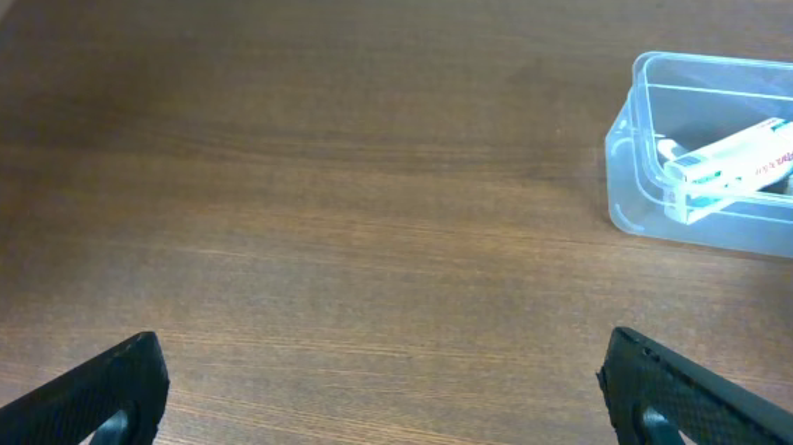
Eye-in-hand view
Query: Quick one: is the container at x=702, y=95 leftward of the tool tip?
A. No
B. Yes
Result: A
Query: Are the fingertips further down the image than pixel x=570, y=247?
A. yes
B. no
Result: A
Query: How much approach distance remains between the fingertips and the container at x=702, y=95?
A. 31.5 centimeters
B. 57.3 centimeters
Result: A
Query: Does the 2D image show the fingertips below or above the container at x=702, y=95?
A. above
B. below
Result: B
